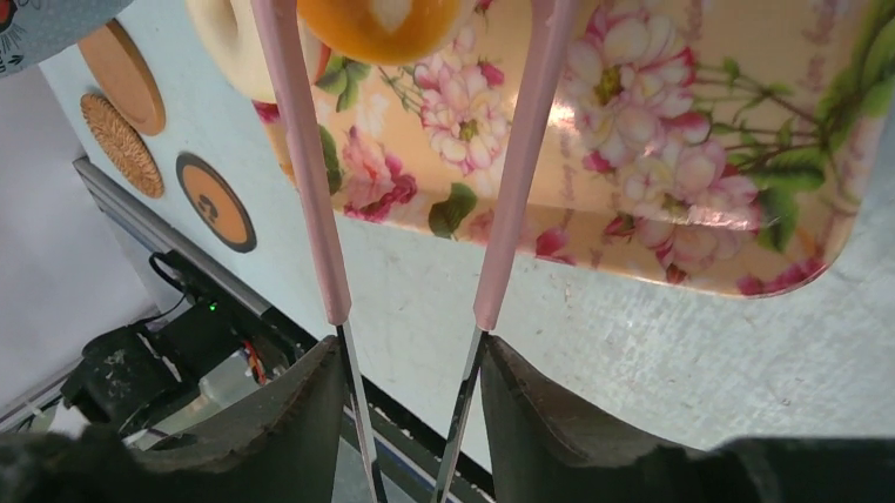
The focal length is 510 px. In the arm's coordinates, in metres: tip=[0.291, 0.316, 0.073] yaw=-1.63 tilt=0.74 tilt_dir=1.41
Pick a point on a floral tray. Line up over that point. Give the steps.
Floral tray: at (719, 112)
Going straight down, the gripper lands at: (531, 235)
Error right in the image ≈ 0.041 m
Error up in the image ≈ 0.063 m
Image right, in the arm's axes = (cos(yaw), sin(yaw)) = (cos(-1.63), sin(-1.63)) = (-0.059, -0.998)
Image up, in the arm's axes = (-sin(yaw), cos(yaw)) = (0.998, -0.059)
Move = error right * image right + error up * image up = 0.041 * (-0.059, -0.998) + 0.063 * (0.998, -0.059) = (0.060, -0.045) m
Goal = tip + move = (0.291, 0.316) + (0.060, -0.045) = (0.351, 0.271) m
Length of the move = sqrt(0.060^2 + (-0.045)^2) = 0.075 m
Lined up already (within 0.02 m)? 0.075 >= 0.02, so no
